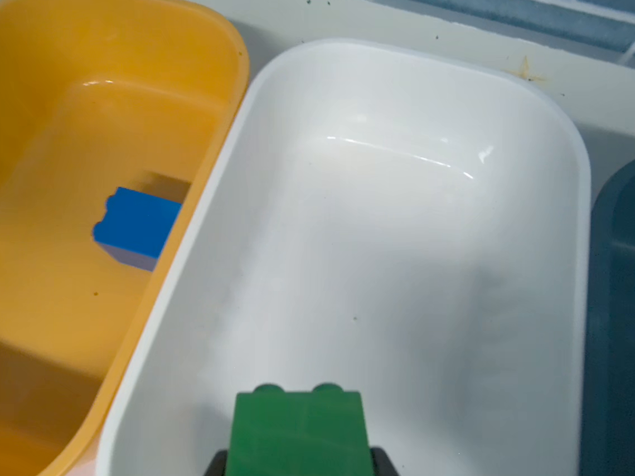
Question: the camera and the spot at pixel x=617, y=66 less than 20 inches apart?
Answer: Yes

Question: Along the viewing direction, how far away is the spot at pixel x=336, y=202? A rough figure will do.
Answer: 9 inches

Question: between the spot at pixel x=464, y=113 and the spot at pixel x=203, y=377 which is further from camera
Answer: The spot at pixel x=464, y=113

